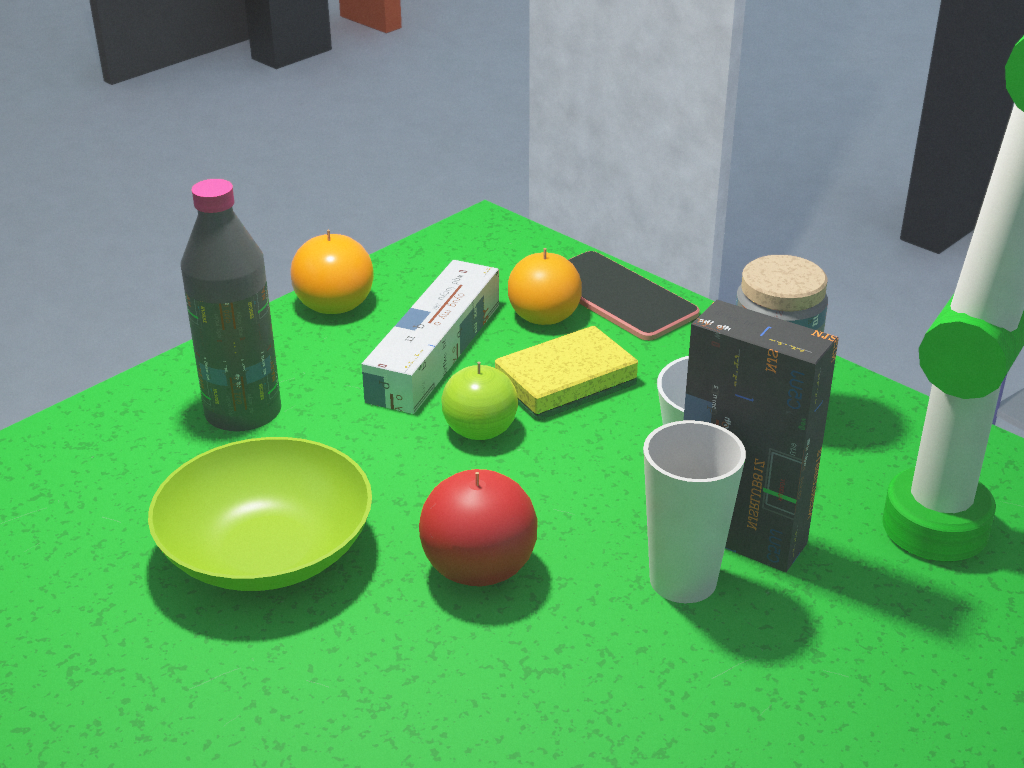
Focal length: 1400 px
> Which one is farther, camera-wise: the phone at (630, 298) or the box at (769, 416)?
phone
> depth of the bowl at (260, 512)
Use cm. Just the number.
104
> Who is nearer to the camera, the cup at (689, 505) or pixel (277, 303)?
cup at (689, 505)
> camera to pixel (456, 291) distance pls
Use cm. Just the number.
123
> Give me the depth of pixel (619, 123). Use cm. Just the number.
255
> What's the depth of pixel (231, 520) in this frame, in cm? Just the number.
103
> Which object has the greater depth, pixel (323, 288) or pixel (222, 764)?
pixel (323, 288)
